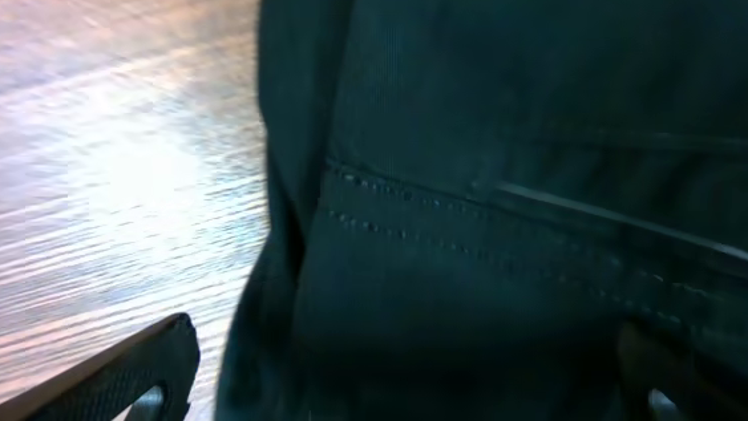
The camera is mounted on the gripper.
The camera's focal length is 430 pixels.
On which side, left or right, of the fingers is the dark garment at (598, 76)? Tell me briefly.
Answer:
Right, no doubt.
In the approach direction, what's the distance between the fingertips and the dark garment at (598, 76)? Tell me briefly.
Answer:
Roughly 2.3 inches.
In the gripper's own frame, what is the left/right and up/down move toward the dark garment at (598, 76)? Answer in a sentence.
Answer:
It's 2.2 inches right and 1.8 inches up.
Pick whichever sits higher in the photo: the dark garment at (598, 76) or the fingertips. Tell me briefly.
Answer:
In the photo, the dark garment at (598, 76) appears higher than the fingertips.
